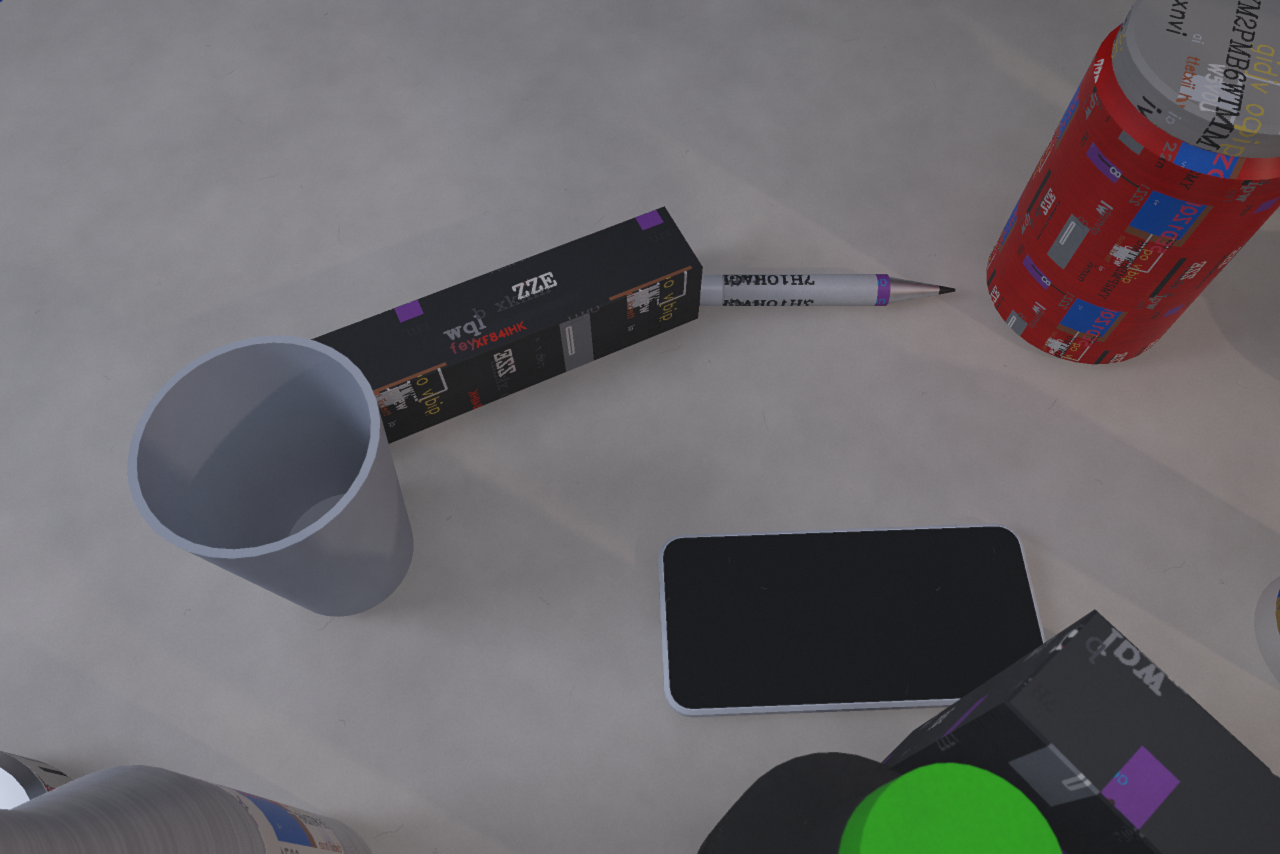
Tell me how far into the scene the box at x=524, y=322 sits, measured from the camera.
(A) 15.9 inches
(B) 23.4 inches
-> A
Please tell me the depth of the cup at x=276, y=473 as seen from the camera.
(A) 6.8 inches
(B) 10.1 inches
(C) 14.9 inches
-> C
Checking: how far is the phone at x=841, y=618 from my camera right now?
(A) 7.4 inches
(B) 60.2 inches
(C) 30.0 inches
(D) 14.9 inches
-> D
From this vantage point, how far off is the spot at x=1122, y=754?
(A) 8.0 inches
(B) 13.3 inches
(C) 36.8 inches
(D) 22.2 inches
-> A
